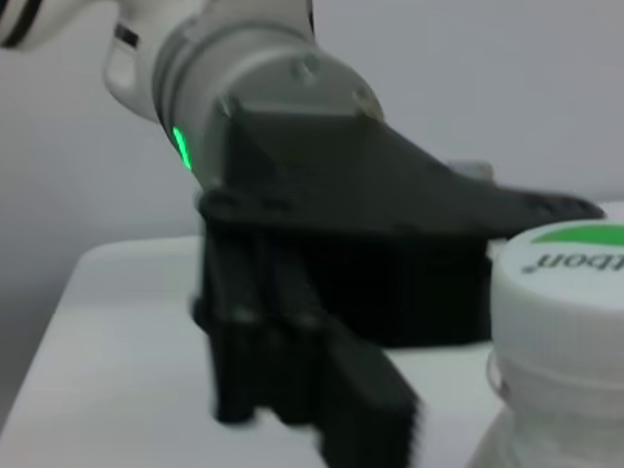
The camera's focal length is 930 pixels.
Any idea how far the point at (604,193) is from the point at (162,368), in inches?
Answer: 15.9 inches
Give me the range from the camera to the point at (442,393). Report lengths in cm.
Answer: 53.0 centimetres
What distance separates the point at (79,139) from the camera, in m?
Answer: 0.726 metres
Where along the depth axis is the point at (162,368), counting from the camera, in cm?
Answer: 57.5 centimetres
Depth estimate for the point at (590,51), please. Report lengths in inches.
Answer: 28.2 inches
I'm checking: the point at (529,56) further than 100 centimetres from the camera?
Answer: nope
